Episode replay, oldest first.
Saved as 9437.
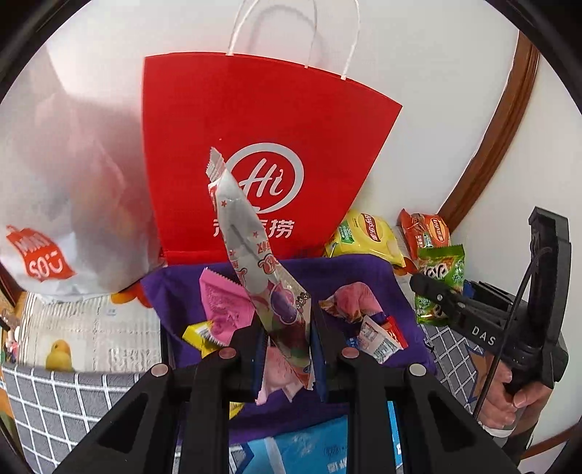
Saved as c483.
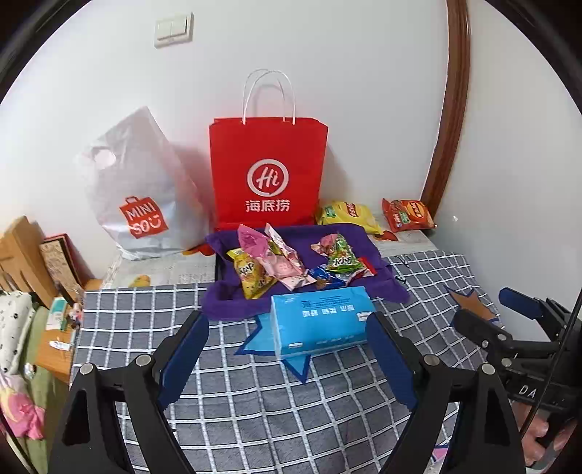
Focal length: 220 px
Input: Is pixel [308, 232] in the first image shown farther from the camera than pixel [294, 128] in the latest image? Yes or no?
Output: No.
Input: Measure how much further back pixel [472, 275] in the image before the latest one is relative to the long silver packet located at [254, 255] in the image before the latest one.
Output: 39.1 cm.
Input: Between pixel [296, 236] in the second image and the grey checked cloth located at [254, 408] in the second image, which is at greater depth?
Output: Pixel [296, 236] in the second image.
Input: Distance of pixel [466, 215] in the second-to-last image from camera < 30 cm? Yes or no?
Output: No.
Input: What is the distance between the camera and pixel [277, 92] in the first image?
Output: 14.2 cm.
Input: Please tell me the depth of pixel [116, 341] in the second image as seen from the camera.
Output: 27.9 cm.
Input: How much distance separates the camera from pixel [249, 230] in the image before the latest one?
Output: 8.9 cm.
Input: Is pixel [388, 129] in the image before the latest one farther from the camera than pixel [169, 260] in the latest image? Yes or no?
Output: No.
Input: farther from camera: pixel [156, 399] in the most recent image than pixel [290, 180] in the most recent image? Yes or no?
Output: No.
